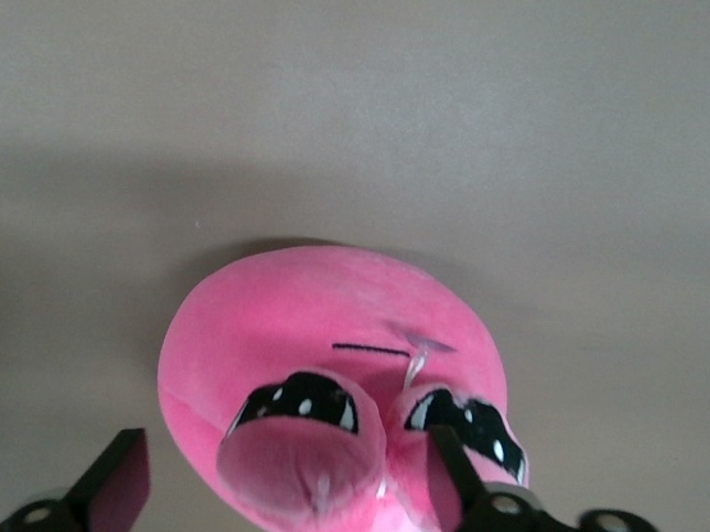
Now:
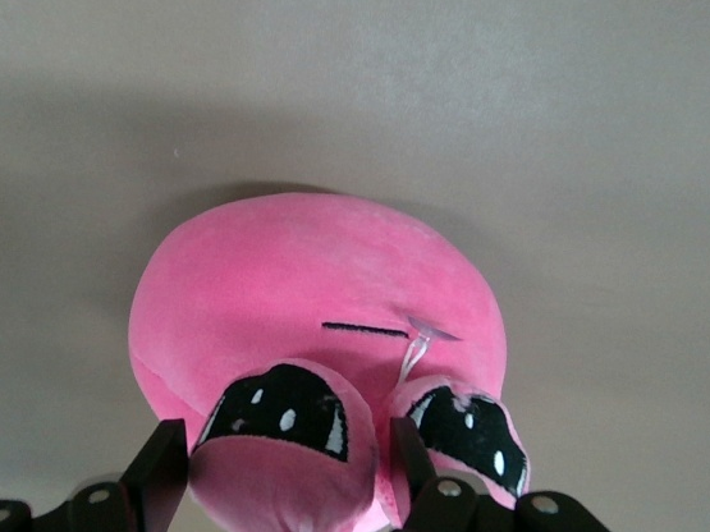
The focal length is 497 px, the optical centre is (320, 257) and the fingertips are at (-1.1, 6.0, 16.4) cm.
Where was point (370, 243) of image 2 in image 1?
[372, 281]
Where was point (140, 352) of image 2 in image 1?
[169, 385]
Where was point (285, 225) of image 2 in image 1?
[298, 267]
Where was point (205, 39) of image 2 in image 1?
[222, 123]
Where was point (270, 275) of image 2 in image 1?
[286, 306]
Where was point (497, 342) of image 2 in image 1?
[492, 365]
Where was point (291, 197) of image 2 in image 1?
[302, 248]
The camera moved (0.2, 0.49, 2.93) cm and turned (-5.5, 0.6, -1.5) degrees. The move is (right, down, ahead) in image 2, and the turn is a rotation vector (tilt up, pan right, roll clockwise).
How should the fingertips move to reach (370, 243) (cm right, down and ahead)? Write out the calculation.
In image 1: (372, 281)
Lens distortion: too large to triangulate
Estimated depth ~ 22.8 cm
Right of the camera = (x - centre x) * depth / focal length = (370 - 320) * 22.8 / 497 = 2.3 cm
Down from the camera = (y - centre y) * depth / focal length = (243 - 257) * 22.8 / 497 = -0.6 cm
Offset = (right, down, depth) - fingertips = (2.3, -0.6, 22.8) - (-1.1, 6.0, 16.4) = (3.4, -6.6, 6.4) cm
Would the fingertips close on that exact spot? no
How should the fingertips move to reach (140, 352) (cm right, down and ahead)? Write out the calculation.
In image 1: (169, 385)
Lens distortion: small
Corrected for the turn = (169, 385) rotated by (5.5, -0.6, 1.5) degrees = (164, 332)
Parallax in x = 164 - 140 = 24 px
Pixels from centre = 164 - 320 = -156 px
Depth = (focal length * move right - pixels from centre * move ahead) / parallax = (497 * 0.2 - (-156) * 2.93) / 24 = (99.4 - (-457.08)) / 24 = 556.48 / 24 = 23.2 cm
Right of the camera = (x - centre x) * depth / focal length = (140 - 320) * 23.2 / 497 = -8.4 cm
Down from the camera = (y - centre y) * depth / focal length = (352 - 257) * 23.2 / 497 = 4.4 cm
Offset = (right, down, depth) - fingertips = (-8.4, 4.4, 23.2) - (-1.1, 6.0, 16.4) = (-7.3, -1.6, 6.8) cm
Would the fingertips close on that exact spot? no
